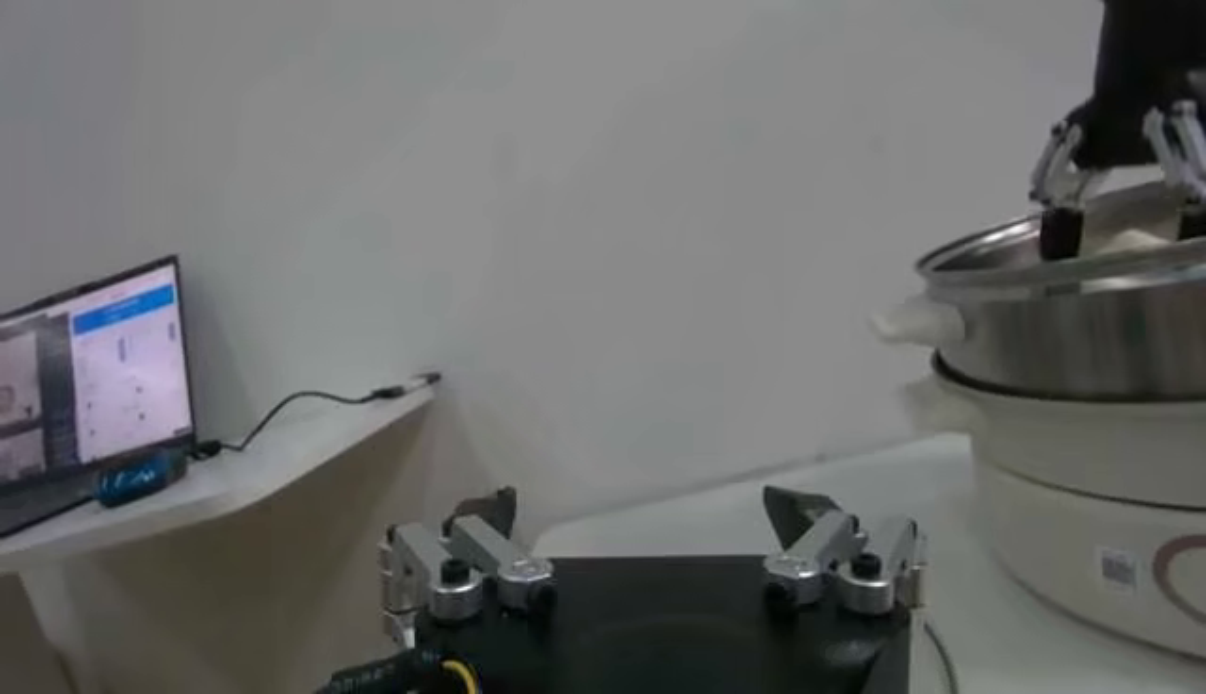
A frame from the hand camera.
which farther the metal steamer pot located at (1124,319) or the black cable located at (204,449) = black cable
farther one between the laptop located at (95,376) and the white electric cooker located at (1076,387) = laptop
